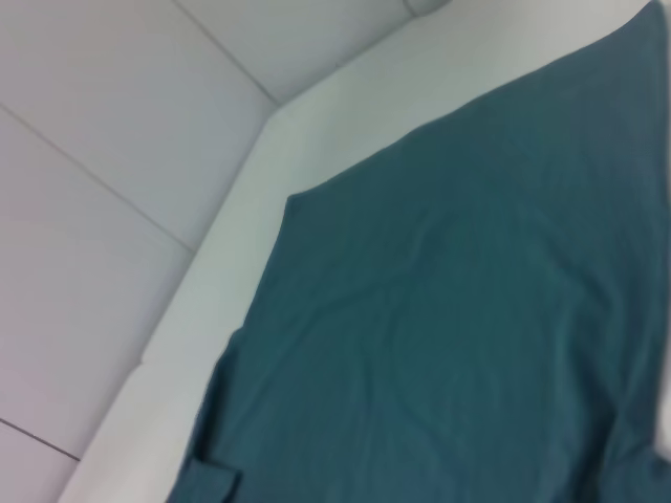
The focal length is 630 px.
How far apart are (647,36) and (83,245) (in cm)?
80.9

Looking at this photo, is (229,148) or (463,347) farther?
(229,148)

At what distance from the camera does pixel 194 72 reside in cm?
116.5

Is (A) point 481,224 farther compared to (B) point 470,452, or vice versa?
(A) point 481,224

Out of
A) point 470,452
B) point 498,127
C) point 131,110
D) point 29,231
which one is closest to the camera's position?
point 470,452

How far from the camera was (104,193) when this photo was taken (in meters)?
1.022

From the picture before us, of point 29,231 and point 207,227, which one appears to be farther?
point 207,227

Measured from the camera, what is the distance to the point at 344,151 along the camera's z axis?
0.910 m

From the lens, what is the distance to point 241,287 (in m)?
0.871

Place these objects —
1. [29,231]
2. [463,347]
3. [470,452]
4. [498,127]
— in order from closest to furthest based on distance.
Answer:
[470,452] → [463,347] → [498,127] → [29,231]

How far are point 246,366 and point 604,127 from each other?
1.454 feet

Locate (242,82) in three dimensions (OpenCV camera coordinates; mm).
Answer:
(-192, -335, 1238)

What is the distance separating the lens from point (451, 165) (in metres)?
0.676

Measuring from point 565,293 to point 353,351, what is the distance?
21.3cm

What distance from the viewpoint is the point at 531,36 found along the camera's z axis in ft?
2.395

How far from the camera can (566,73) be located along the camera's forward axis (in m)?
0.629

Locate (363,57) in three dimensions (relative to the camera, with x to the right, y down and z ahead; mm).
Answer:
(38, -346, 1115)

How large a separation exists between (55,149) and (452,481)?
31.97 inches

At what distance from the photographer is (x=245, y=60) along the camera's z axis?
3.934 feet

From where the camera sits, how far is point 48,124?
3.194ft

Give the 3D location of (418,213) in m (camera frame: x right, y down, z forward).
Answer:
(0.081, -0.043, 0.663)

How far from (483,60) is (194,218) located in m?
0.589

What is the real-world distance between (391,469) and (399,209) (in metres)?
0.308
